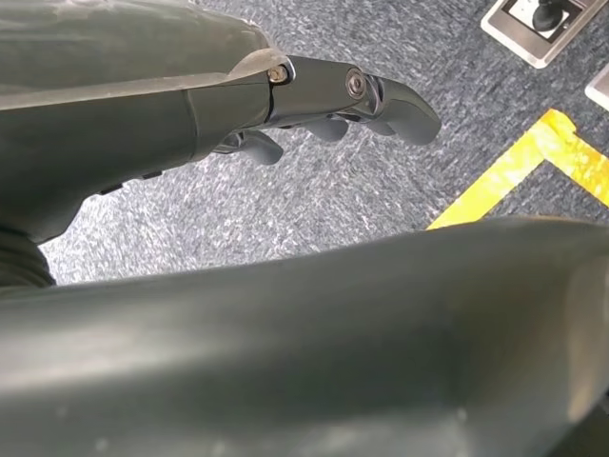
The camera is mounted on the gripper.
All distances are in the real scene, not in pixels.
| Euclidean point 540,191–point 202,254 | 52.8 cm. |
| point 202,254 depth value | 72.2 cm. |
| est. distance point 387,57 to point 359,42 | 4.8 cm. |
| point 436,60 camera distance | 46.8 cm. |
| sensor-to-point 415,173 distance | 49.3 cm. |
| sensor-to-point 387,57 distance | 50.3 cm. |
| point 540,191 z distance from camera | 41.1 cm. |
